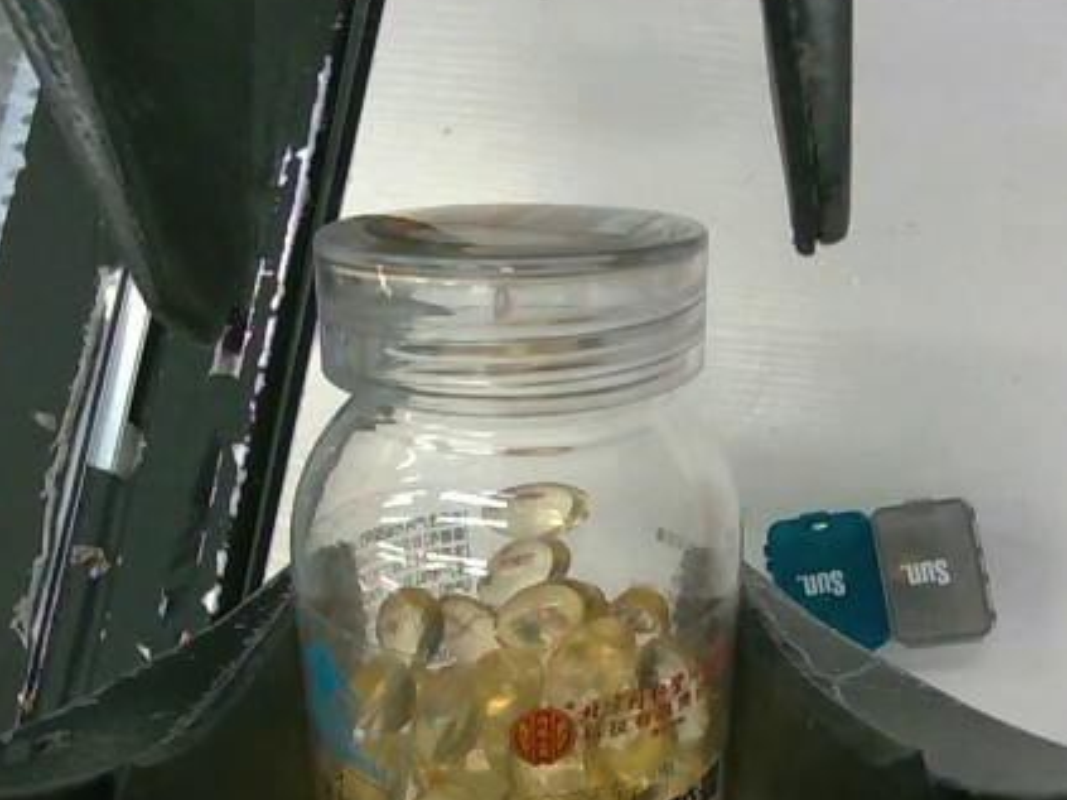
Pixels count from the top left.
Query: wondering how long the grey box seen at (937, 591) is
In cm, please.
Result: It's about 3.9 centimetres long.
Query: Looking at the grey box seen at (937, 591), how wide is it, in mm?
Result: My estimate is 27 millimetres.
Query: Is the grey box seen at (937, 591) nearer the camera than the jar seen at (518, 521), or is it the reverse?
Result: The jar, it seems.
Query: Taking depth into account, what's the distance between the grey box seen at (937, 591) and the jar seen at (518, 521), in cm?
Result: Approximately 21.3 centimetres.
